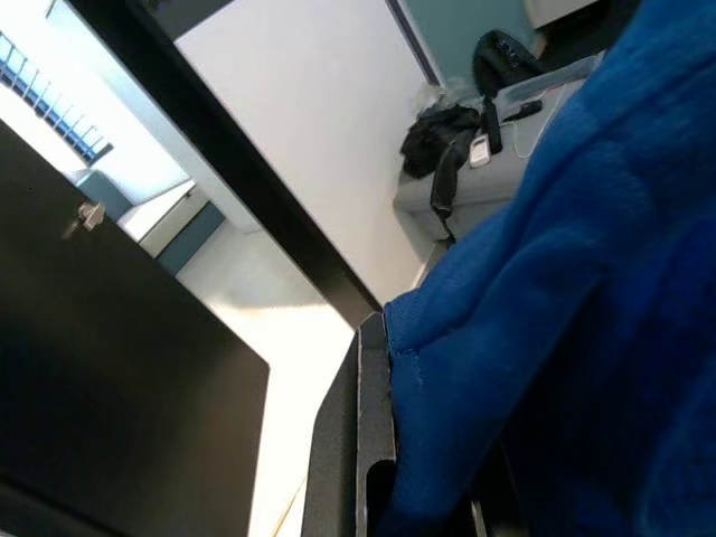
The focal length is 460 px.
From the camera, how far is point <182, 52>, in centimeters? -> ~87 centimeters
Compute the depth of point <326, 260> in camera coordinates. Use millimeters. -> ~1095 millimeters
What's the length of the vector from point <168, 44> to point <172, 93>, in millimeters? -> ~96 millimeters
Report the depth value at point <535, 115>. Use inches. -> ~44 inches
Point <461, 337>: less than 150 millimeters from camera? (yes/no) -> Yes
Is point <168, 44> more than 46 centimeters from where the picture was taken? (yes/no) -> Yes
